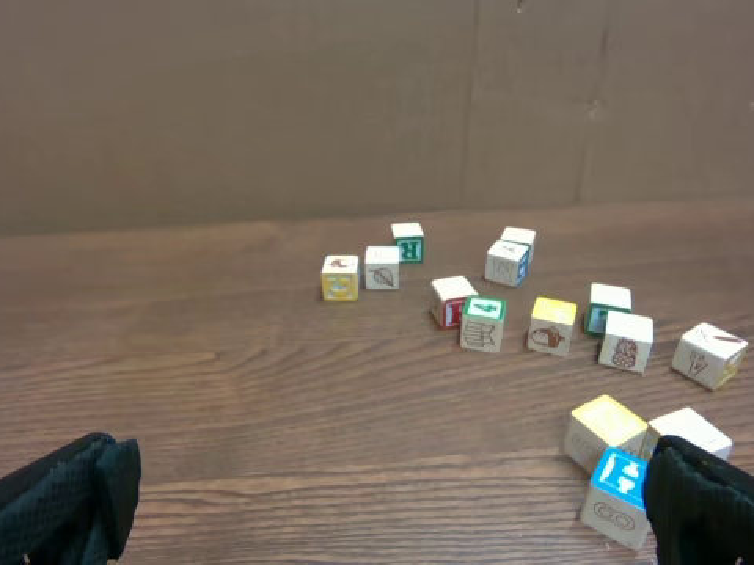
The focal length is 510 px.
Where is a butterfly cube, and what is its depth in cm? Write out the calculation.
Location: (707, 360)
Opposite edges: (696, 380), (721, 329)
Size in pixels = sqrt((721 - 696)^2 + (380 - 329)^2) = 57 px
Actual size: about 3.9 cm
Depth = focal length * actual size / size in pixels = 510 * 3.9 / 57 = 34.9 cm
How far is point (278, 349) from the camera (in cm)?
39.6
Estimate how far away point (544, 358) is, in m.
0.379
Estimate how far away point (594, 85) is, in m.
0.573
